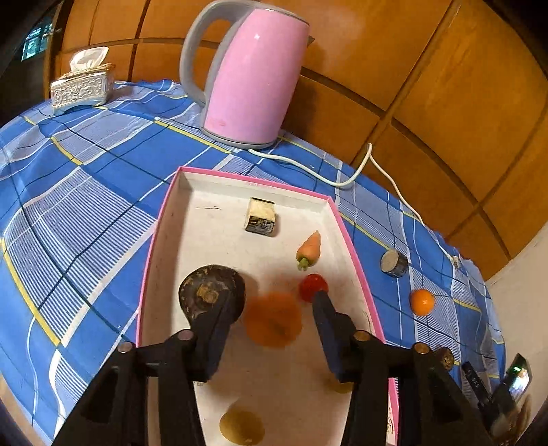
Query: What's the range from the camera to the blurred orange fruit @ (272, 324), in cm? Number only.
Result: 15.2
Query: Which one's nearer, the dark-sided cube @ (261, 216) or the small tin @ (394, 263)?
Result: dark-sided cube
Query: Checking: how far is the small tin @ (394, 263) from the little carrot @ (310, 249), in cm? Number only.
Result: 13.9
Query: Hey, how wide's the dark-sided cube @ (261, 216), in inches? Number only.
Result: 1.1
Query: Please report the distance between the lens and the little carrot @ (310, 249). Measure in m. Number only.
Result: 0.204
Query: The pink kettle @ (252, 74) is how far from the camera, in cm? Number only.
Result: 22.4
